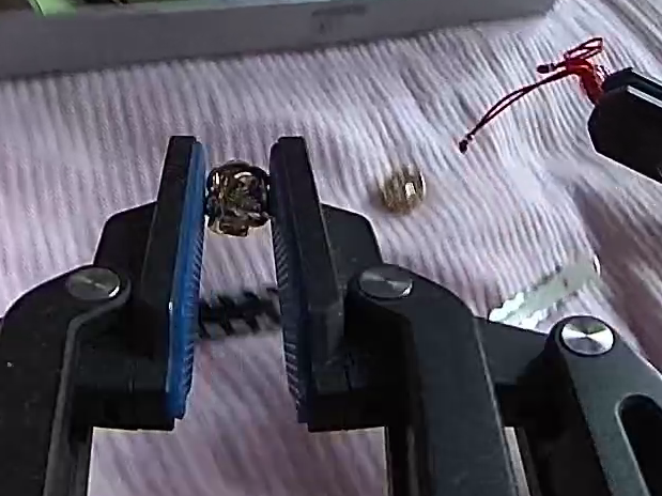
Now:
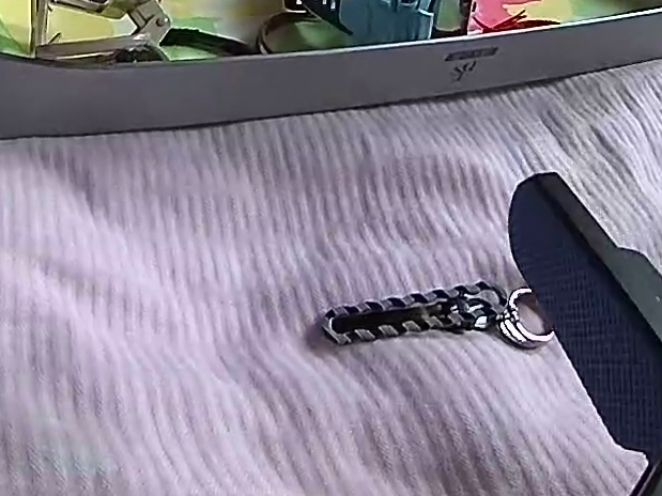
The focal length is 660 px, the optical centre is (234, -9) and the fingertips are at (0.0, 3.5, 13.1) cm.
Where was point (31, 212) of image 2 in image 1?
out of view
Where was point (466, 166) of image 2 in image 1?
[323, 132]
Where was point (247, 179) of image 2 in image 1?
[83, 143]
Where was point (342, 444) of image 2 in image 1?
[200, 458]
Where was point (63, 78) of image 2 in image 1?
out of view
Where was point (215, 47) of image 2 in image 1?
out of view
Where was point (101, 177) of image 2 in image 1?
out of view
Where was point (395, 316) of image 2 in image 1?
[246, 310]
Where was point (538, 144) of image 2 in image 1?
[399, 109]
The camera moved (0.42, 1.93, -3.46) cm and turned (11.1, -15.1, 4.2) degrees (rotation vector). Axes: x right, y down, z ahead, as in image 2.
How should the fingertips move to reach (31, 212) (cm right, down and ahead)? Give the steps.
Match in image 1: out of view, so can't triangulate
Depth by eye ≈ 17.7 cm
Right of the camera ≈ -5.9 cm
Down from the camera ≈ 6.4 cm
Offset = (right, down, depth) − fingertips = (-5.9, 6.4, 17.7) − (0.0, 3.5, 13.1) = (-5.9, 2.9, 4.6) cm
Is that point where the fingertips would close? no
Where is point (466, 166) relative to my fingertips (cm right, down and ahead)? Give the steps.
Match in image 1: (323, 132)
Lens distortion: too large to triangulate
Depth by eye ≈ 22.3 cm
Right of the camera ≈ 8.4 cm
Down from the camera ≈ 6.4 cm
Offset = (right, down, depth) − fingertips = (8.4, 6.4, 22.3) − (0.0, 3.5, 13.1) = (8.4, 2.9, 9.2) cm
Is that point where the fingertips would close? no
